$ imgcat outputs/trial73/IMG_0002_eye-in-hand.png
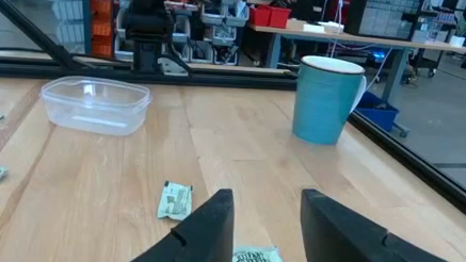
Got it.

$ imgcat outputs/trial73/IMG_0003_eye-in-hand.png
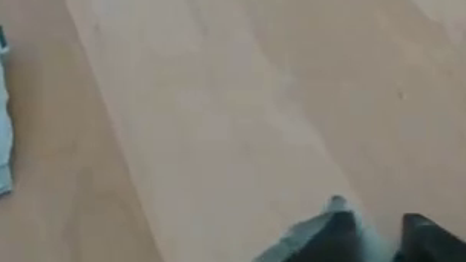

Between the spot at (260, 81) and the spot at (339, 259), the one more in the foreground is the spot at (339, 259).
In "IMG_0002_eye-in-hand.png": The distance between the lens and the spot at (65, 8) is 248.8 cm.
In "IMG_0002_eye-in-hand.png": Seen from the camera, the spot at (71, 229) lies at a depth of 30.3 cm.
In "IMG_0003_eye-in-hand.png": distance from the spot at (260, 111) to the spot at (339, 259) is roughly 6.6 cm
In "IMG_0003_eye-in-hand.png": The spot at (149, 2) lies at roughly 16.7 cm from the camera.
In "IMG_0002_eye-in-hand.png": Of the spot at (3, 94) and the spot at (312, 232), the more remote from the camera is the spot at (3, 94).
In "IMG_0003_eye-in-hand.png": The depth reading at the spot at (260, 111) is 13.8 cm.
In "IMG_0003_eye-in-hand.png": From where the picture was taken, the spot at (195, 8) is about 16.4 cm away.
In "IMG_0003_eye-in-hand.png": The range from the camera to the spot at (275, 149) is 13.0 cm.
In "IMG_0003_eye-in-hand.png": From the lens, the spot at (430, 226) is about 9.1 cm away.
